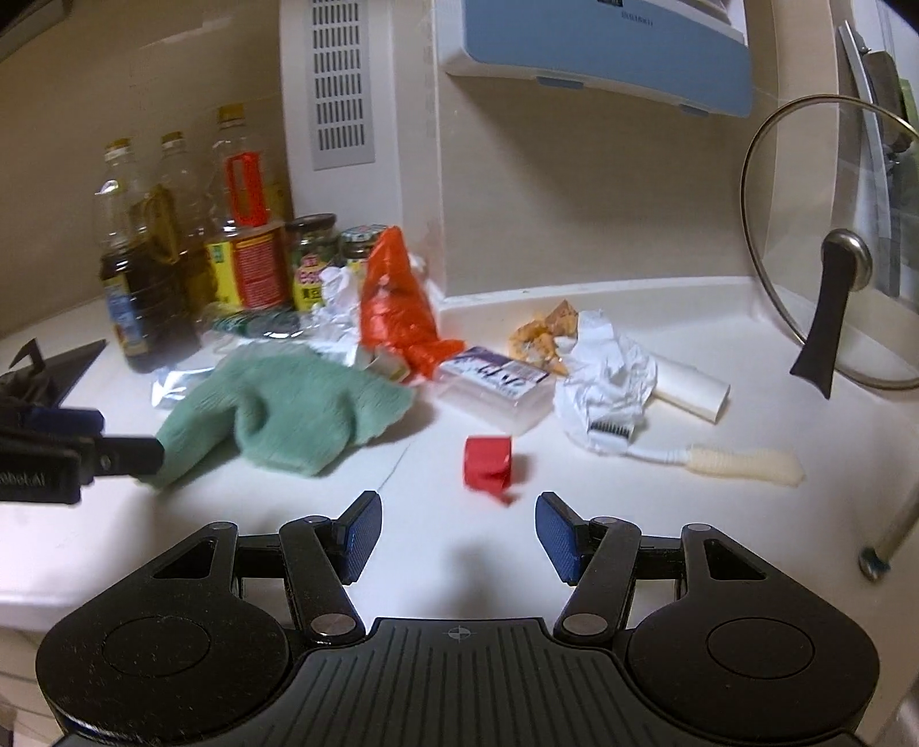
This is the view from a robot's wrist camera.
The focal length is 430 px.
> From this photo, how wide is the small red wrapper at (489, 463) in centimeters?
about 2.9 cm
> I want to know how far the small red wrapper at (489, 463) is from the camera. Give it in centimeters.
about 24.8 cm
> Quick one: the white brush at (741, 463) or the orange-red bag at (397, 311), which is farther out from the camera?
the orange-red bag
